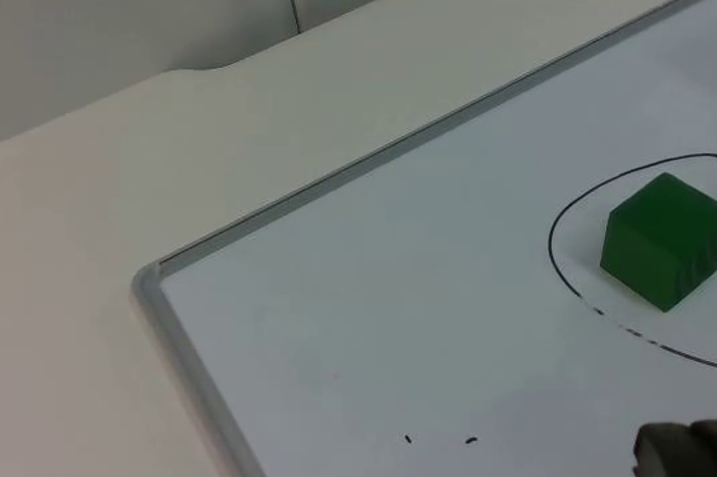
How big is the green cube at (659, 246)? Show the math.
Actual size ≈ 6.7 cm
Endpoints: (630, 288), (699, 191)
Size in pixels = √((699 − 630)² + (288 − 191)²) = 119 px
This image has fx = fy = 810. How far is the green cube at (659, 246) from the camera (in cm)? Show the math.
Distance = focal length × actual size ÷ size in pixels = 810 × 6.7 ÷ 119 = 45.6 cm
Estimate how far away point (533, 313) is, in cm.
49.0
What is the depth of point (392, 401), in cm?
46.4
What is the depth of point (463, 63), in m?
0.663
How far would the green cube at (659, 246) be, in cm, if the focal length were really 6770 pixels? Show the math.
Distance = focal length × actual size ÷ size in pixels = 6770 × 6.7 ÷ 119 = 381.2 cm
